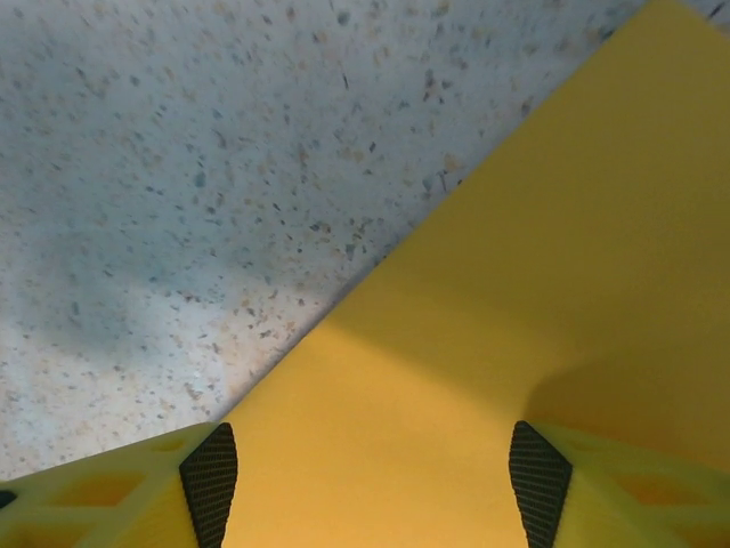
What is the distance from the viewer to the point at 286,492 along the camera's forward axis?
0.460 ft

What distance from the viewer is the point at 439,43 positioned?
0.10 m

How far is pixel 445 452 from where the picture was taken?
11.6cm

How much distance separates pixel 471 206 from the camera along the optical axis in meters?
0.10

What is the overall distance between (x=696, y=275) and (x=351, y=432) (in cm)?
9.1

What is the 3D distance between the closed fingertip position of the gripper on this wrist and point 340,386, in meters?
0.03

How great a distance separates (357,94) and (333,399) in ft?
0.27

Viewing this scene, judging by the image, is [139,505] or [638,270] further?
[638,270]

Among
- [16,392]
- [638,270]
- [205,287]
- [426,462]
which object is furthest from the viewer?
[16,392]

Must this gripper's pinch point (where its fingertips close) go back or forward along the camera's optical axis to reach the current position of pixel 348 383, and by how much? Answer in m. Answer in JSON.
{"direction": "forward", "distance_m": 0.031}

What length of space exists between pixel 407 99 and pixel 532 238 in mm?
43

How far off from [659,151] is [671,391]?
0.05 m

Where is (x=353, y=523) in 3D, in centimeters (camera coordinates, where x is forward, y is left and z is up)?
(13.1, 0.4, -7.2)

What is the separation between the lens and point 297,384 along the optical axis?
0.430ft

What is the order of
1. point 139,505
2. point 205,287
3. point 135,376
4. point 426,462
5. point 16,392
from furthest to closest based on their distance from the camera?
point 16,392 > point 135,376 > point 205,287 > point 426,462 > point 139,505

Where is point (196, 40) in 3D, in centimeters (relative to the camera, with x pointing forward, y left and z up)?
(12.7, 4.9, 6.8)

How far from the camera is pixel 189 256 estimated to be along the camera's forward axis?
144 millimetres

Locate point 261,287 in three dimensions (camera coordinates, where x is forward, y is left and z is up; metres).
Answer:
(0.135, 0.032, -0.003)

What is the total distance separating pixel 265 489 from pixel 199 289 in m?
0.07

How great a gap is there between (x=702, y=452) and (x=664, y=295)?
0.03 metres

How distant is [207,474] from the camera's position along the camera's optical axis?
0.08 m

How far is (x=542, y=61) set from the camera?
0.303 feet

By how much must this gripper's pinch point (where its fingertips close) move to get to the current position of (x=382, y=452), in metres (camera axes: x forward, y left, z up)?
(0.030, -0.003, -0.013)

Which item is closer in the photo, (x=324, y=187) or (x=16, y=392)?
(x=324, y=187)

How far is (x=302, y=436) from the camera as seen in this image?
0.438 feet

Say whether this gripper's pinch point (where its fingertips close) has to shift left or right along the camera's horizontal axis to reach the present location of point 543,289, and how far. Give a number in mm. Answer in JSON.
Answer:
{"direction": "right", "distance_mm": 38}

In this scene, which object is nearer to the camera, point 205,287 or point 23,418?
point 205,287
